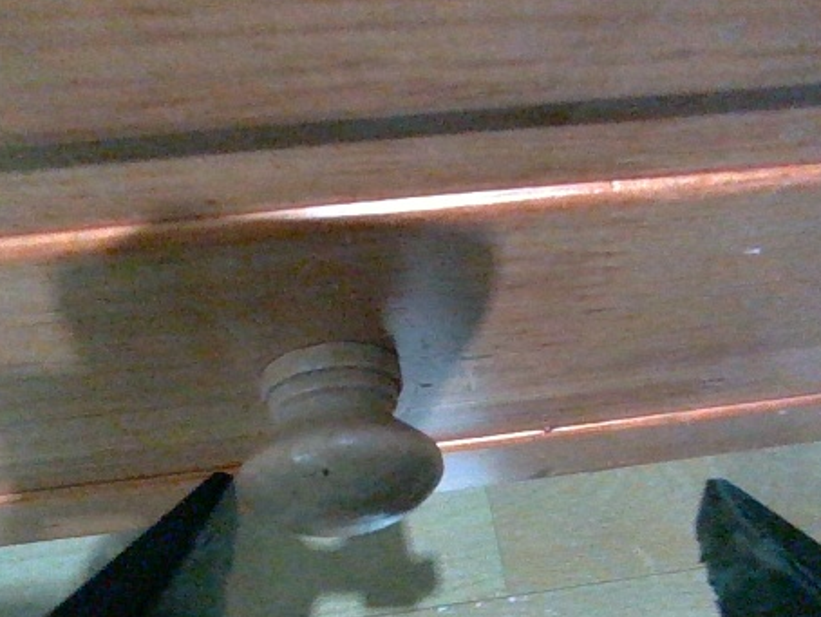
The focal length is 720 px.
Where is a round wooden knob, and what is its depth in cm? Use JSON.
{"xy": [342, 451], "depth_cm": 7.9}
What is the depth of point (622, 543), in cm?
40.6
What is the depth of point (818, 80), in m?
0.06
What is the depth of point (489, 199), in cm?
6.9
